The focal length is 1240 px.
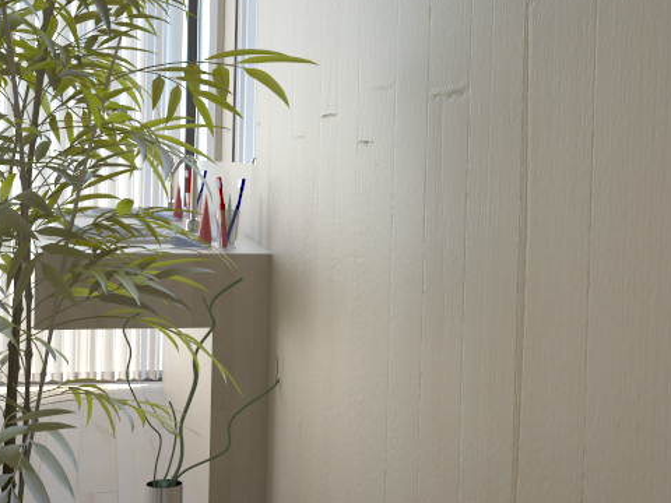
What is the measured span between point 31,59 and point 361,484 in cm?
79

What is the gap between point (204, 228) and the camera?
3167 millimetres

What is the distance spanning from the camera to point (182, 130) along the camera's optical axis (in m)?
15.4

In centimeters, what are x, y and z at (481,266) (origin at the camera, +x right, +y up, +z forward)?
(15, -2, 131)

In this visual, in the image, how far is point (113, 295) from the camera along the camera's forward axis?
5.98 ft

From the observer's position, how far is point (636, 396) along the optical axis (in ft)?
3.00

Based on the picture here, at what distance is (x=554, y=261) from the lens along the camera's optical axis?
109cm

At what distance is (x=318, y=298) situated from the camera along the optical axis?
7.65 feet

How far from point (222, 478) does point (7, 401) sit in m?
1.26

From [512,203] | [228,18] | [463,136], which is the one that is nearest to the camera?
[512,203]

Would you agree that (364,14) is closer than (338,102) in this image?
Yes

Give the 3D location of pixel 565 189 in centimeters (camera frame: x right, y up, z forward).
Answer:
(20, 5, 106)

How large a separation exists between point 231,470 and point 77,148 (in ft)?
4.24

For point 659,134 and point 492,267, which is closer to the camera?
point 659,134

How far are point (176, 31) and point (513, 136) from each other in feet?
14.2

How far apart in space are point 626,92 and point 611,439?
272mm

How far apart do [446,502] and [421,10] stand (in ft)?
2.01

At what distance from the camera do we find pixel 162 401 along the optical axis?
202 inches

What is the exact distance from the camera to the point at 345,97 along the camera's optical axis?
6.82ft

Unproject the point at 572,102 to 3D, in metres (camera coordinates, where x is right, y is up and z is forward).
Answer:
(0.20, 0.13, 1.05)

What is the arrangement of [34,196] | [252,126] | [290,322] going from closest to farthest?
[34,196] < [290,322] < [252,126]

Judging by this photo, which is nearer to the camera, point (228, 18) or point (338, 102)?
point (338, 102)

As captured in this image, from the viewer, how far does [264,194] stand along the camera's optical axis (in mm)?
3133
